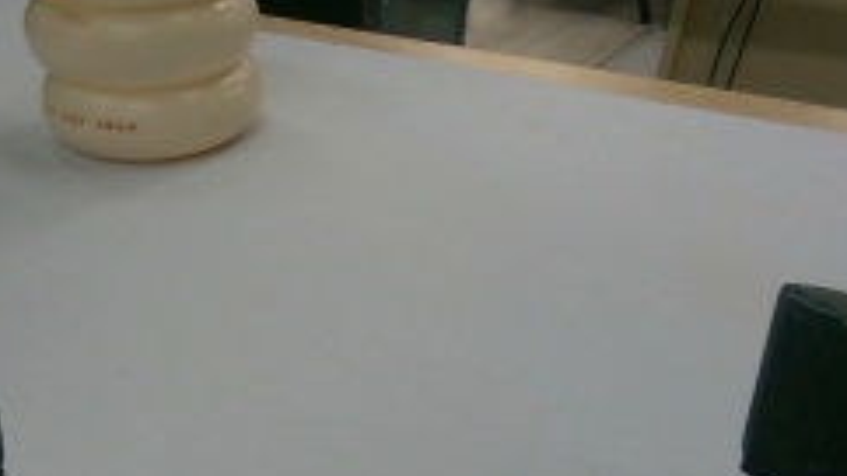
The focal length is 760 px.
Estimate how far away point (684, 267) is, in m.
0.263
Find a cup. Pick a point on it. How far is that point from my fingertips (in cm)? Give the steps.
Where the fingertips would meet: at (377, 372), depth ≈ 11.2 cm
Cup: at (141, 29), depth ≈ 30.4 cm
Forward = object depth - fingertip depth = 30.4 - 11.2 = 19.2 cm
Right of the fingertips ≈ -7.9 cm
Down from the fingertips ≈ -12.6 cm
Total distance = √(forward² + right² + down²) = √(19.2² + (-7.9)² + (-12.6)²) = 24.3 cm
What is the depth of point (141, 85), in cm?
31.7
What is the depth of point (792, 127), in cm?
36.1
